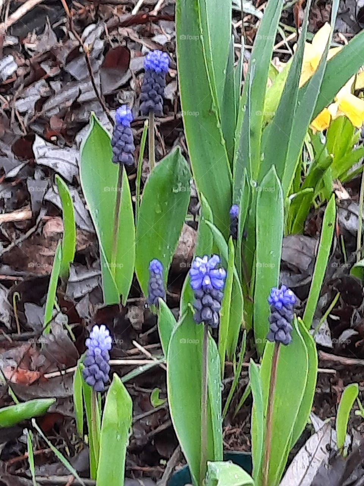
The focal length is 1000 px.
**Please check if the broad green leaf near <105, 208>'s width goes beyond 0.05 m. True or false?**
false

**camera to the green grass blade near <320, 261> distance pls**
0.628 m

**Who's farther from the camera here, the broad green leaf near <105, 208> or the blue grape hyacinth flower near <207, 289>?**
the broad green leaf

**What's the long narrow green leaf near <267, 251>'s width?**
0.015 m

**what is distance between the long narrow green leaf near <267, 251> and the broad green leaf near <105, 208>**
0.123 m

